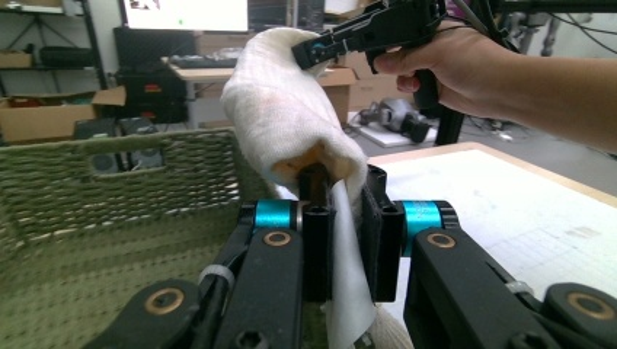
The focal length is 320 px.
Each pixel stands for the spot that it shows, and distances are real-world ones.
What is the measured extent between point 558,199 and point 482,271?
2.087ft

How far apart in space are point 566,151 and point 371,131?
1.775 m

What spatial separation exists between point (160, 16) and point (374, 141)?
5.737 ft

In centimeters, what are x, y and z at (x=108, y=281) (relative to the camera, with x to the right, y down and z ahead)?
(-20.6, 11.0, 32.2)

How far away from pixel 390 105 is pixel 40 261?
2798mm

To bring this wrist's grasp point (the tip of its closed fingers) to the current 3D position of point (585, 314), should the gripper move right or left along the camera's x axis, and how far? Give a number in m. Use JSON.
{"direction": "right", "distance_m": 0.035}

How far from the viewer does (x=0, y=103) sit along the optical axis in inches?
80.12

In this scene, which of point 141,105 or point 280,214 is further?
point 141,105

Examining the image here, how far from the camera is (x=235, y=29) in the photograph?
1698mm

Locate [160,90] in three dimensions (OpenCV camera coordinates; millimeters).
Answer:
(-1218, -691, 2588)

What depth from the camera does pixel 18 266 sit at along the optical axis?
1.089 feet

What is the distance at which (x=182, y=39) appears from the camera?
1946 millimetres

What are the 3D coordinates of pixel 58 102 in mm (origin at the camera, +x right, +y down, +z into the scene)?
(-1807, -523, 2265)

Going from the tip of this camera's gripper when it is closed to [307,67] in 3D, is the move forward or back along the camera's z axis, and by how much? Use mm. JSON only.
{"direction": "forward", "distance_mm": 199}

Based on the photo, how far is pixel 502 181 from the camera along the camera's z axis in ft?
1.988

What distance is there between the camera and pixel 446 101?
320 millimetres

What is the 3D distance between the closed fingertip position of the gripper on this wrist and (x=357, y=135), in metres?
2.713

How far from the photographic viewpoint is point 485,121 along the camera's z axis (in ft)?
11.308

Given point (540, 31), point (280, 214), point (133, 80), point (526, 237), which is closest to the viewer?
point (280, 214)

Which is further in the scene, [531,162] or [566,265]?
[531,162]

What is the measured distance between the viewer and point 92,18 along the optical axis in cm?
245.6

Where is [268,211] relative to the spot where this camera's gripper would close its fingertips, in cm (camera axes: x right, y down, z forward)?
(-2.0, 0.2, -2.8)

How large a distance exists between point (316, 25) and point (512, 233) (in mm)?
1866

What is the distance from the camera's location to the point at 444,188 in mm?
563

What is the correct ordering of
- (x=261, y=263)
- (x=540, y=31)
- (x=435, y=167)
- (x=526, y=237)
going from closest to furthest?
(x=261, y=263) < (x=526, y=237) < (x=435, y=167) < (x=540, y=31)

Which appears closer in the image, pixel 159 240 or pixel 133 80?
pixel 159 240

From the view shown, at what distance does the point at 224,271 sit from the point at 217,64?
67.06 inches
